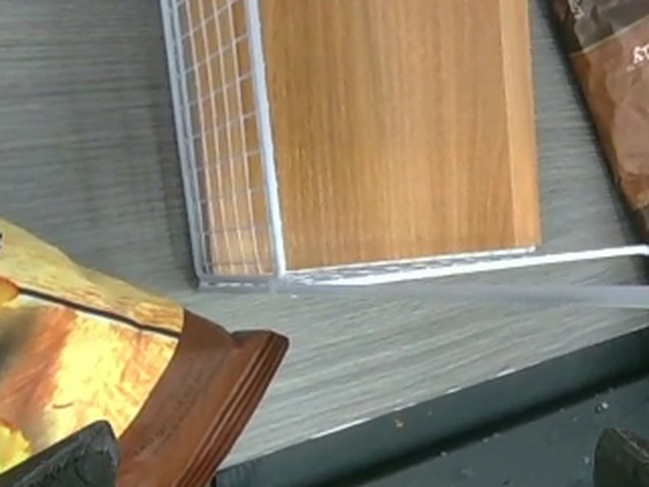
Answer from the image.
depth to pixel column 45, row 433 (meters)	0.219
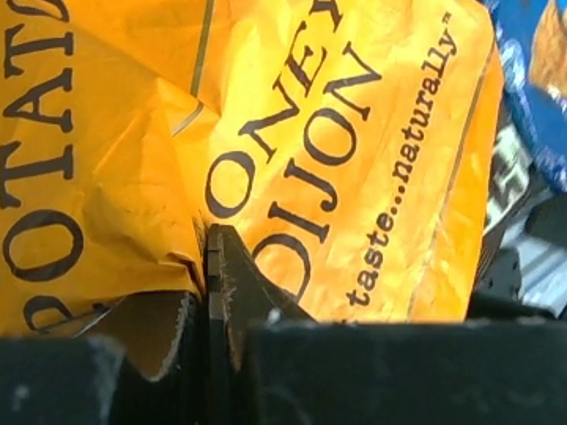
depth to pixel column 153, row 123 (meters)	0.114
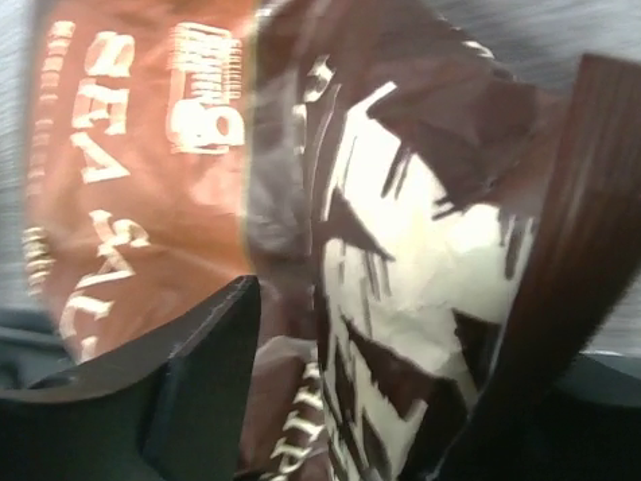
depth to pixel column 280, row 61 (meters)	0.139
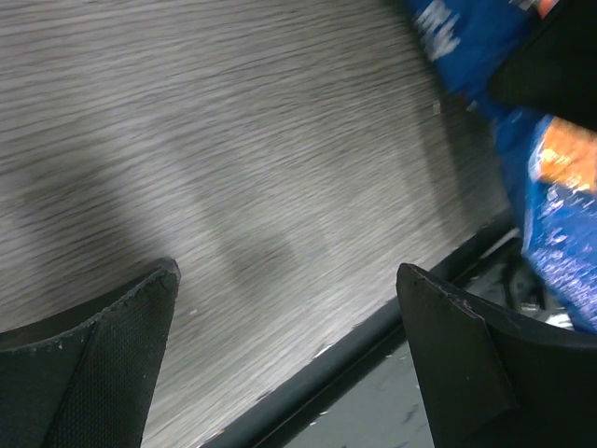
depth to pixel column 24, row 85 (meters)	0.122
